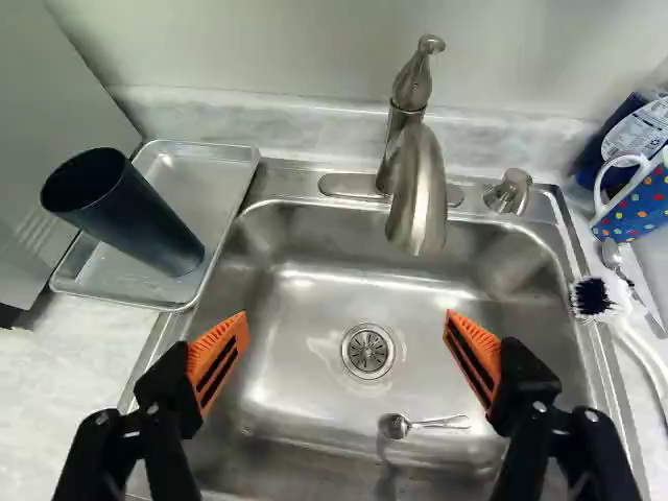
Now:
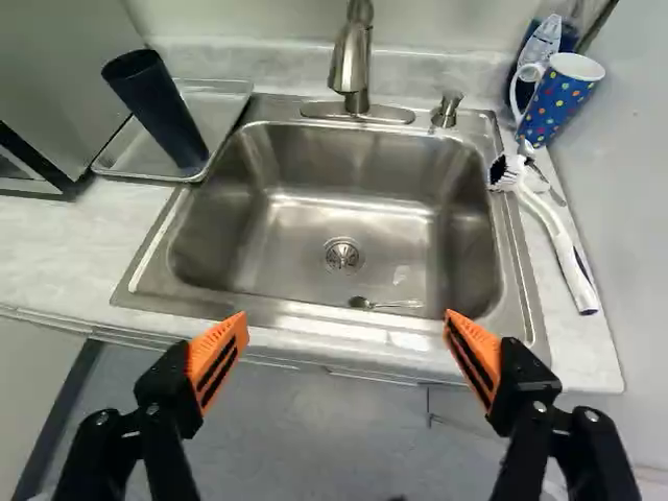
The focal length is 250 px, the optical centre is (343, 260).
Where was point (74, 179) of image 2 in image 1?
[26, 307]
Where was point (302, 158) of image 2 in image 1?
[319, 236]
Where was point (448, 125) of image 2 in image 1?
[506, 210]
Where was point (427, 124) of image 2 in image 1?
[479, 207]
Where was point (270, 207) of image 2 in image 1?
[278, 287]
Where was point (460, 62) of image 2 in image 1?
[526, 131]
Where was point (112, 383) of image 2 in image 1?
hidden
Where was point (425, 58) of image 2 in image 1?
[481, 126]
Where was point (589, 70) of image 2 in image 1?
out of view
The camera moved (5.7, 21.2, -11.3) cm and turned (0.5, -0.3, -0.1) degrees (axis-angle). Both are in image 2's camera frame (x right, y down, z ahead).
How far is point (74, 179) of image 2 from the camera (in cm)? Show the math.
Match in image 1: (26, 307)
Lens distortion: too large to triangulate
Depth ≈ 43.8 cm
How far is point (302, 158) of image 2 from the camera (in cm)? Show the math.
Match in image 1: (319, 236)
Lens distortion: small
Corrected for the turn = (319, 236) rotated by (-0.5, 0.3, 0.1) degrees = (320, 238)
Disparity in y = 238 − 158 = 80 px
Pixels from centre = 238 − 260 = -22 px
Depth = (focal length × move down − pixels from centre × move ahead) ÷ disparity = (250 × 21.2 − (-22) × (-11.3)) ÷ 80 = (5300 − 248.6) ÷ 80 = 5051.4 ÷ 80 = 63.1 cm
